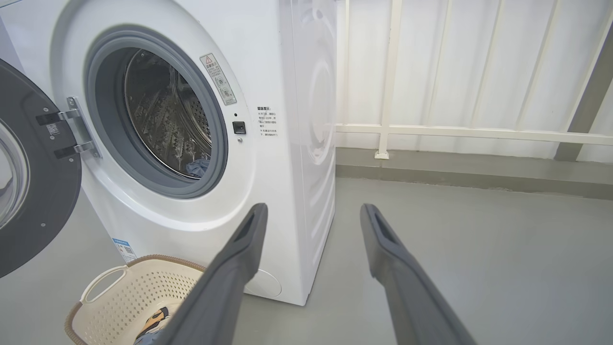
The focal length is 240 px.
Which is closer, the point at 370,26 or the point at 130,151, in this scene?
the point at 130,151

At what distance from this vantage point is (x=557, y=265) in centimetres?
60.5

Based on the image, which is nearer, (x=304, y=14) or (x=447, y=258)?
(x=304, y=14)

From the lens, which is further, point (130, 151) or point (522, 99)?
point (522, 99)

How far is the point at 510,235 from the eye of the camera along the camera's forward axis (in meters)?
0.725

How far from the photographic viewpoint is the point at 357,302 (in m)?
0.569

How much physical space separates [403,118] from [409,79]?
169 mm

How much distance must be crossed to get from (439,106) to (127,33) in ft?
3.649

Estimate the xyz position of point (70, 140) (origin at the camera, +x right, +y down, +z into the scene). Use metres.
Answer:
(-0.495, -0.064, 0.471)

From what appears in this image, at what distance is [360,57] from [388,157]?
0.472 meters

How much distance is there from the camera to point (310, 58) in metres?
0.417

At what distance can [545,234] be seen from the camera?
0.715m

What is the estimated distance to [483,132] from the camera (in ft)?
3.176

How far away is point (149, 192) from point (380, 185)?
2.785 ft

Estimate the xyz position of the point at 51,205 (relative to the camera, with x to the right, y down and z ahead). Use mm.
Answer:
(-522, 70, 455)

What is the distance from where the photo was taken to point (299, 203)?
439mm

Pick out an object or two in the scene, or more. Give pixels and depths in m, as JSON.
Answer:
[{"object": "white railing", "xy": [431, 130], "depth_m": 1.007}]

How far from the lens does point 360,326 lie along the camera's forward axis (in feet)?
1.692
